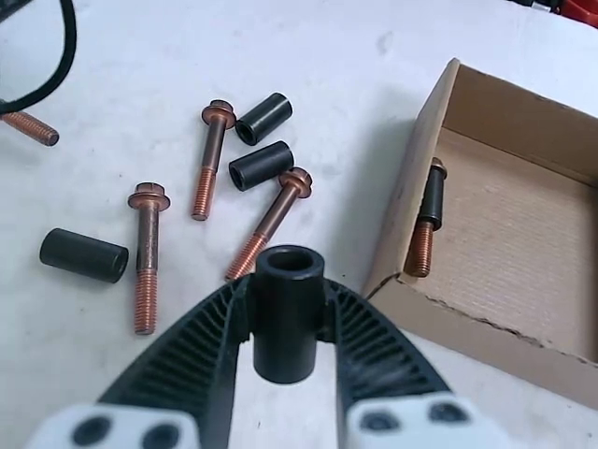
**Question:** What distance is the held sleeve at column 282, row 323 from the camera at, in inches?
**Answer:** The held sleeve at column 282, row 323 lies at roughly 5 inches from the camera.

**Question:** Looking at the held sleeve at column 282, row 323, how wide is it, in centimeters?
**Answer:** Side to side, the width of the held sleeve at column 282, row 323 is about 2 centimeters.

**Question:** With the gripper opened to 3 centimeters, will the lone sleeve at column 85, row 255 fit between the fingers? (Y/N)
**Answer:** Y

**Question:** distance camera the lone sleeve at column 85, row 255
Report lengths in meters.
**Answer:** In this image, the depth of the lone sleeve at column 85, row 255 is roughly 0.20 meters.

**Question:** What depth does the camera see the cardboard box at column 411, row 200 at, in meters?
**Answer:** In camera coordinates, the cardboard box at column 411, row 200 has a depth of 0.21 meters.

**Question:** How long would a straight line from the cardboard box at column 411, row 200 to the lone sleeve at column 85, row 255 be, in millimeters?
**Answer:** A straight line from the cardboard box at column 411, row 200 to the lone sleeve at column 85, row 255 would be 157 millimeters long.

